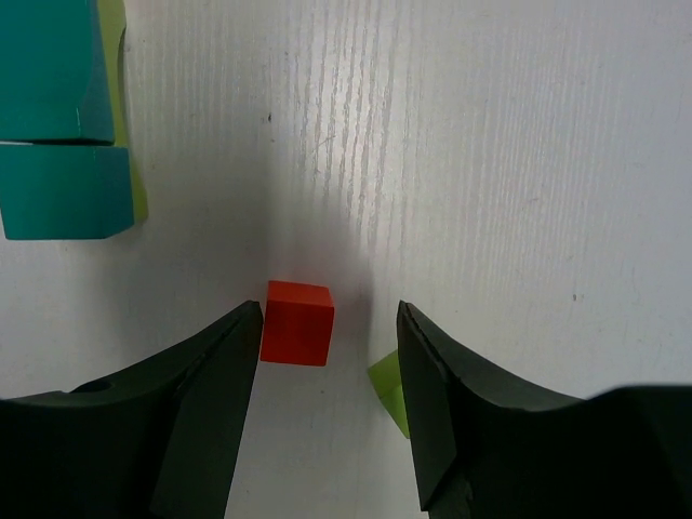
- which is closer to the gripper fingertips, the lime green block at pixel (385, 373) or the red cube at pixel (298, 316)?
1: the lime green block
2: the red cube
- 2
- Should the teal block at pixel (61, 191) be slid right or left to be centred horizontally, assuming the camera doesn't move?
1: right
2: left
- 1
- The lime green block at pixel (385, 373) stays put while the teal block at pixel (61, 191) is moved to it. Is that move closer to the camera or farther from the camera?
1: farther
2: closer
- 1
